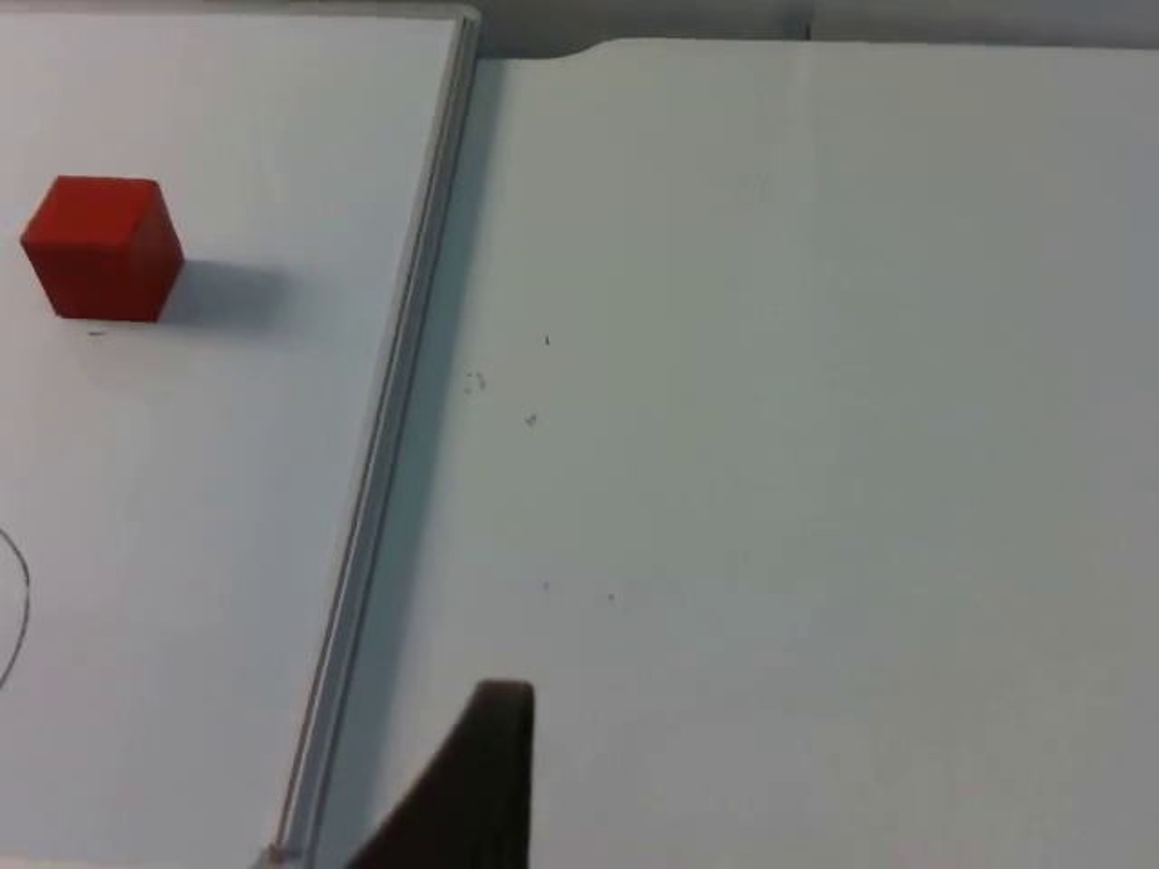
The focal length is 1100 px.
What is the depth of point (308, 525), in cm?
47.1
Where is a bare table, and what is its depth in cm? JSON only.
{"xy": [815, 455], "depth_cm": 50.1}
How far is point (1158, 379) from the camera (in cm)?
52.7
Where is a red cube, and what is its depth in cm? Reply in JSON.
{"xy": [100, 248], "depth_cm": 51.1}
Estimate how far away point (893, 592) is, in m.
0.453
